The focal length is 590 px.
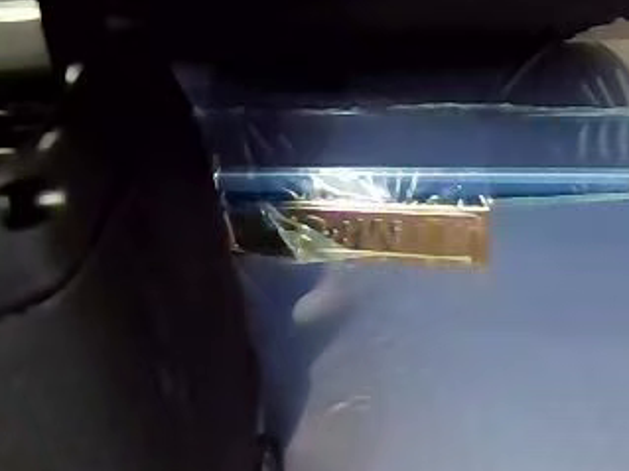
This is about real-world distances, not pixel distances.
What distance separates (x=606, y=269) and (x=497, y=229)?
1.6 centimetres

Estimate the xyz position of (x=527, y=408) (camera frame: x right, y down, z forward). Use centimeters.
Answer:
(3.4, 2.8, 9.7)

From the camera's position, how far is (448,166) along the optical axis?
0.07 m

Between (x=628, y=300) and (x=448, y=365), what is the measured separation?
2.6 cm

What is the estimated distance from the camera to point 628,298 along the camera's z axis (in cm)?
8.3

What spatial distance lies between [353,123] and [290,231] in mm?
16

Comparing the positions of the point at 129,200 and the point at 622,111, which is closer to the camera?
the point at 129,200

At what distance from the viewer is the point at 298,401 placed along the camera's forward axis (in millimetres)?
99

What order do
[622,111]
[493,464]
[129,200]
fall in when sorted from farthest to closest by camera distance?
[493,464] > [622,111] > [129,200]

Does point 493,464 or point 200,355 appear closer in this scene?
point 200,355

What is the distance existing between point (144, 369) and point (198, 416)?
0.038ft

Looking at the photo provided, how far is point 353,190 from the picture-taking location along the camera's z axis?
75mm

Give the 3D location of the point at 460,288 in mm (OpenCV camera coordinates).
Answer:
(20, 7, 82)

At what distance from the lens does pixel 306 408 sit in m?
0.10

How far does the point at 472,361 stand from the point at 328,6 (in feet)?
0.19

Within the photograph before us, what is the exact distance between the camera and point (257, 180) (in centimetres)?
7.5

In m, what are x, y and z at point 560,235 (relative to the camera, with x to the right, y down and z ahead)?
(0.031, 0.000, 0.077)

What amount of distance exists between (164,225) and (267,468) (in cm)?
5.6

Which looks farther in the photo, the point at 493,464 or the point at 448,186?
the point at 493,464

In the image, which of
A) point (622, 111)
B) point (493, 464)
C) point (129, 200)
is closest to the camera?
point (129, 200)

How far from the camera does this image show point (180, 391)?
6.5 centimetres

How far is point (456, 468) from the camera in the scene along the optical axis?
4.24 inches

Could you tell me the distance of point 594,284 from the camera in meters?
0.08
